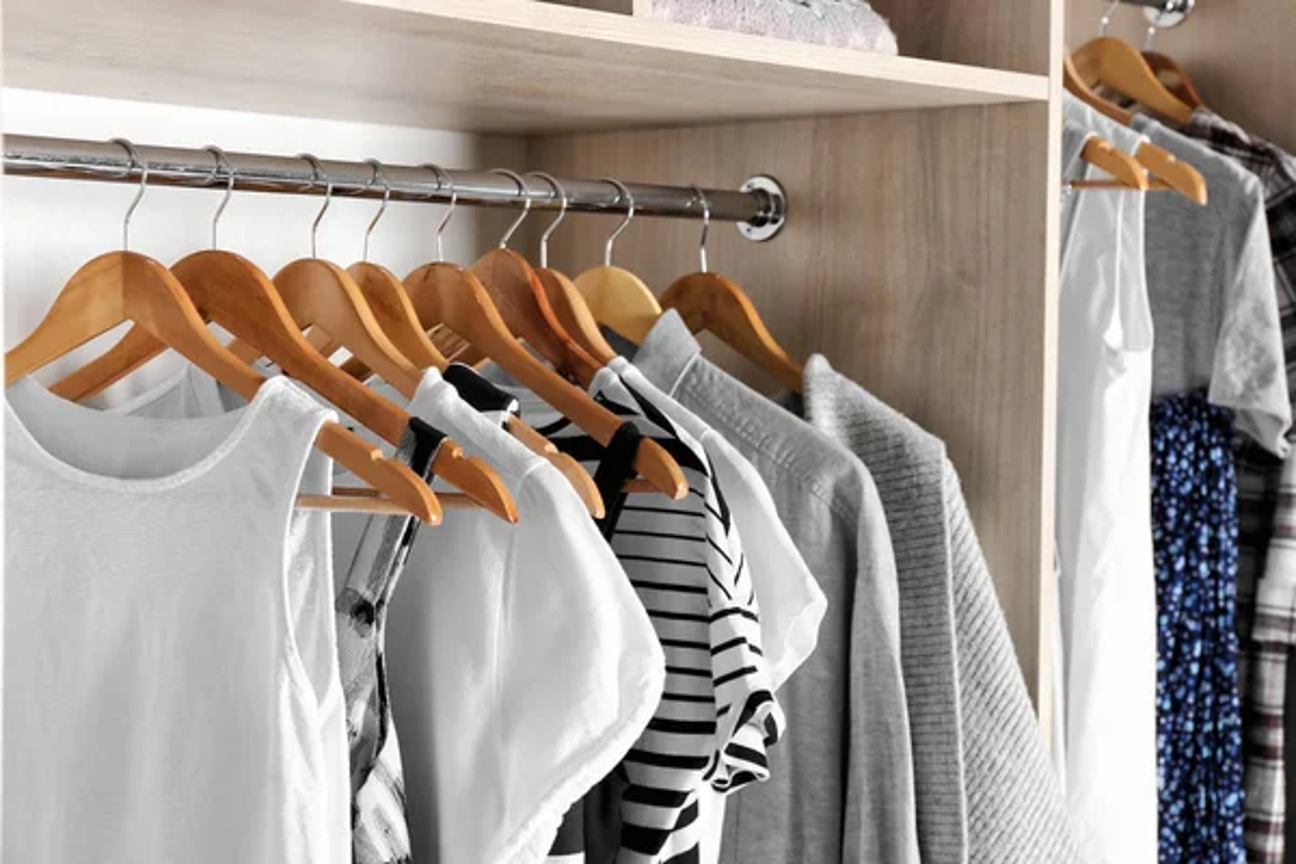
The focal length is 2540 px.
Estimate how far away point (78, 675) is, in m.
1.713
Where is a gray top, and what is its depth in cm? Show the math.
Position in the image: (1210, 284)
Opposite edges: (1154, 119), (1266, 448)
Apparent size = sqrt((1266 - 1154)**2 + (448 - 119)**2) = 348 px
Real size ~ 33.3 cm
Depth = focal length * real size / apparent size = 2540 * 33.3 / 348 = 243.1 cm
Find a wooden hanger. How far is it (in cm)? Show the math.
Position in the image: (303, 363)
Opposite edges: (173, 268), (515, 510)
Apparent size = sqrt((515 - 173)**2 + (510 - 268)**2) = 419 px
Real size ~ 29.6 cm
Depth = focal length * real size / apparent size = 2540 * 29.6 / 419 = 179.4 cm
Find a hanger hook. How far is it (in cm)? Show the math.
Position in the image: (141, 191)
Opposite edges: (128, 249), (135, 145)
Apparent size = sqrt((135 - 128)**2 + (249 - 145)**2) = 104 px
Real size ~ 7.5 cm
Depth = focal length * real size / apparent size = 2540 * 7.5 / 104 = 183.2 cm
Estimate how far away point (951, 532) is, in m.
2.014
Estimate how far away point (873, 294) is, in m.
2.210
